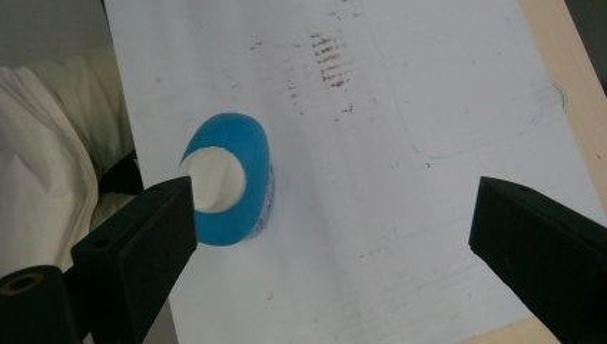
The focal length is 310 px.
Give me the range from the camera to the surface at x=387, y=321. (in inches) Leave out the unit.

13.0

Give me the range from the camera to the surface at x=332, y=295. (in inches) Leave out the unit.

13.0

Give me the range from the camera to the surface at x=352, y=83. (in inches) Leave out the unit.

14.6

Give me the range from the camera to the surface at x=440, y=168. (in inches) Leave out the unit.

14.3

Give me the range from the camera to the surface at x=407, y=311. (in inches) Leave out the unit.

13.2

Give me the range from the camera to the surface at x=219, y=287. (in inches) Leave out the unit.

12.8

